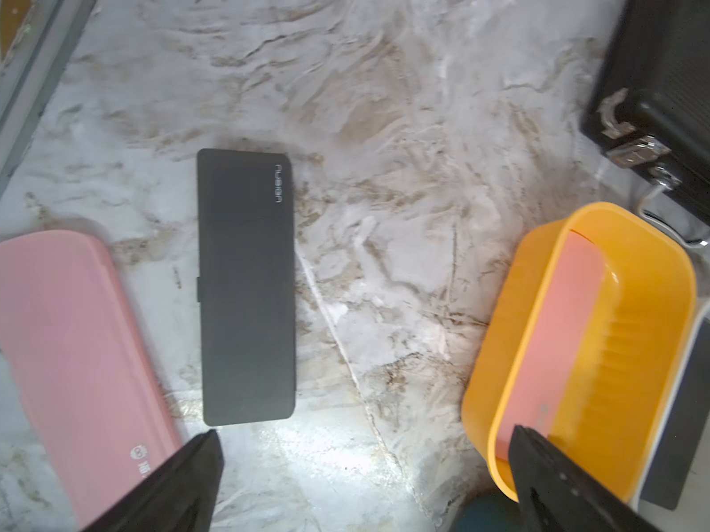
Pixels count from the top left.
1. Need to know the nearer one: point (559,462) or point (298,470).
Point (559,462) is closer to the camera.
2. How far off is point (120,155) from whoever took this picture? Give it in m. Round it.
It's roughly 0.24 meters from the lens.
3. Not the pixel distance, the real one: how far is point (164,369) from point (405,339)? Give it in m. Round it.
Roughly 0.20 meters in a straight line.
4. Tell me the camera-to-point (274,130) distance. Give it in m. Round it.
About 0.26 meters.
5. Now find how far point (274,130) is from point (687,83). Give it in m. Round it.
It's about 0.36 meters.
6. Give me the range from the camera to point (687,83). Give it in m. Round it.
Close to 0.26 meters.
